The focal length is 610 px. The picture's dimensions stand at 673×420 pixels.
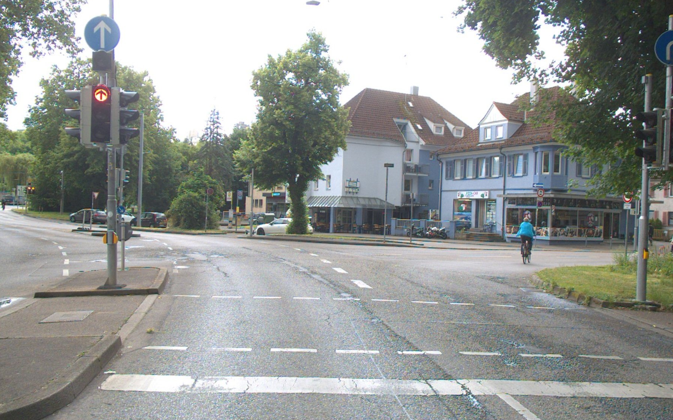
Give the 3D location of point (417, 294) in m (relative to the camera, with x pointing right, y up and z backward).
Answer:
(1.58, -1.56, -11.83)

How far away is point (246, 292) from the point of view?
11.2 m

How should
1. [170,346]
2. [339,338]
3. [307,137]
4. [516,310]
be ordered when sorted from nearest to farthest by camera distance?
[170,346], [339,338], [516,310], [307,137]

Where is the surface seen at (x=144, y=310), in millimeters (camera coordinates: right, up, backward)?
(-2761, -1385, -8744)

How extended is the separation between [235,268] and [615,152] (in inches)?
442

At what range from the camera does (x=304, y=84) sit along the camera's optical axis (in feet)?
119

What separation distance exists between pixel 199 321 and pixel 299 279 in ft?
17.8

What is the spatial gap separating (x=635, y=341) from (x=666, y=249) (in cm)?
1392

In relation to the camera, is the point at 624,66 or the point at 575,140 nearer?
the point at 624,66

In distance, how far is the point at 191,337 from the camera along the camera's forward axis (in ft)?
23.3

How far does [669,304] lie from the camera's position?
1096cm

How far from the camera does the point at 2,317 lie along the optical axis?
28.0 ft

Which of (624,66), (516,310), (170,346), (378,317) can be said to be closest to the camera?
(170,346)

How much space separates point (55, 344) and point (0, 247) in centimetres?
1903

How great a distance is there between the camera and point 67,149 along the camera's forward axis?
237 ft

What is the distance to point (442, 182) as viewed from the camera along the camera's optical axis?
5522 cm

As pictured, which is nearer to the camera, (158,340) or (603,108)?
(158,340)

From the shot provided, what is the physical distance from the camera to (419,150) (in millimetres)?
61175

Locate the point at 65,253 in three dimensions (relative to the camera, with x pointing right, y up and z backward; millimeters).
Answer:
(-9075, -1388, -20378)

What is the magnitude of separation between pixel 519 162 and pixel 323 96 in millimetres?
18994

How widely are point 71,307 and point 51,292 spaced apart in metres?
1.53

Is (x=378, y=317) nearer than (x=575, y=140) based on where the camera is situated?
Yes

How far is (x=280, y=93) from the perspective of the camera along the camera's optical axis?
3669 centimetres
